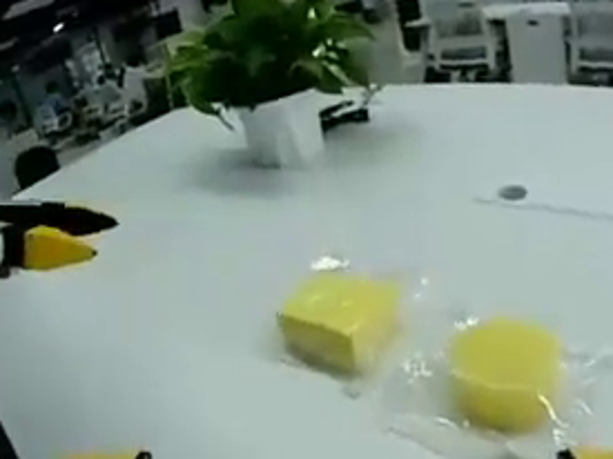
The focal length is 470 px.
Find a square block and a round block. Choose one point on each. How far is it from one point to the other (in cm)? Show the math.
Square block: at (339, 319), depth ≈ 37.9 cm
Round block: at (502, 370), depth ≈ 29.8 cm
Gap in the image plane ≈ 11.3 cm
Depth gap = 37.9 - 29.8 = 8.1 cm
Straight-line distance = √(gap in the image plane² + depth gap²) = √(11.3² + 8.1²) = 13.9 cm
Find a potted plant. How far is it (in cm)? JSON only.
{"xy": [270, 70], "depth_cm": 75.5}
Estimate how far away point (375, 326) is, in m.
0.38
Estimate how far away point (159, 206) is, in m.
0.86
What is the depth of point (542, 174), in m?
0.61
